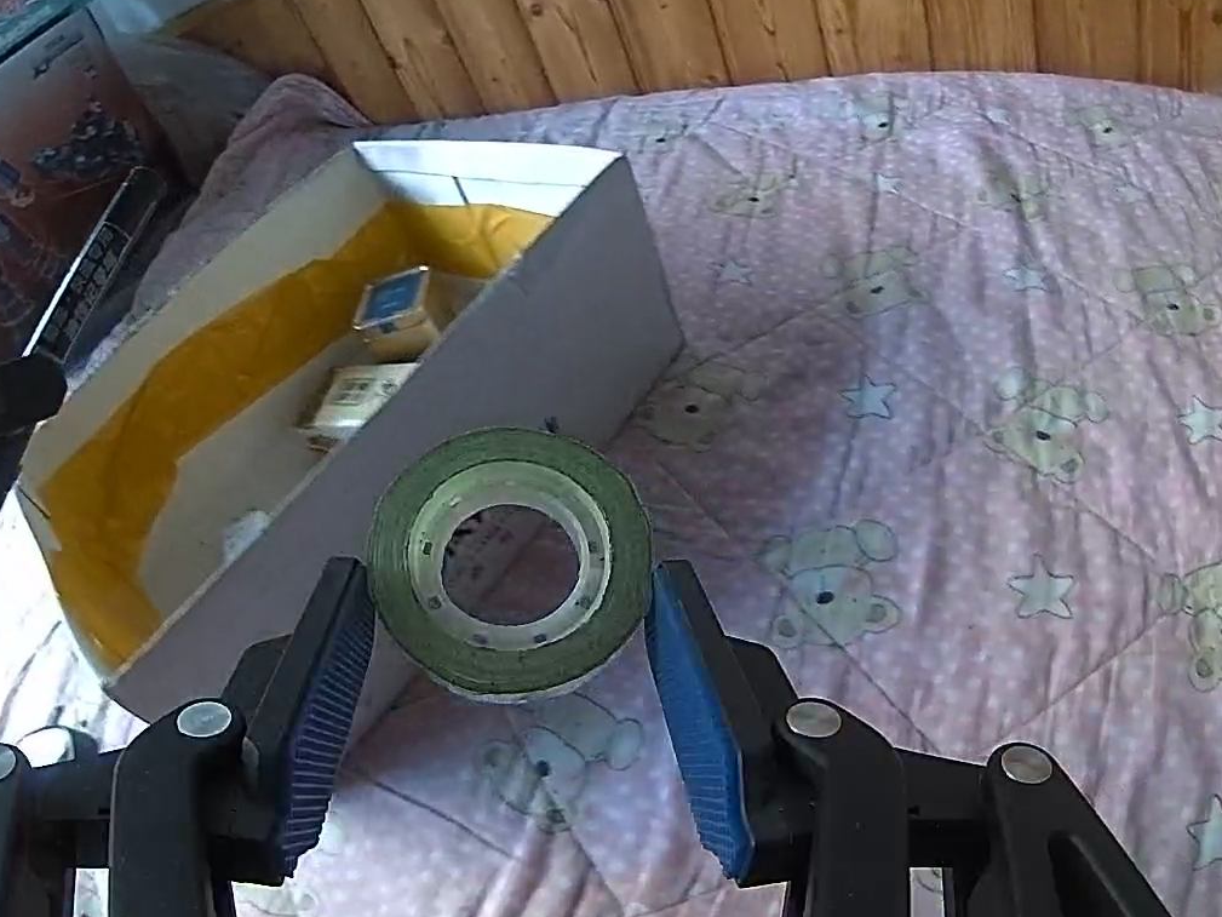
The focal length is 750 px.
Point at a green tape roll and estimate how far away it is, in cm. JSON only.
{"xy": [491, 468], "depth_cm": 12.9}
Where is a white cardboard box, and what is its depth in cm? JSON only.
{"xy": [571, 331], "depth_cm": 32.3}
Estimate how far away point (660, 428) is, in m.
0.36
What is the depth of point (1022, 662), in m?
0.21
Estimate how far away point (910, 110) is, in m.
0.47
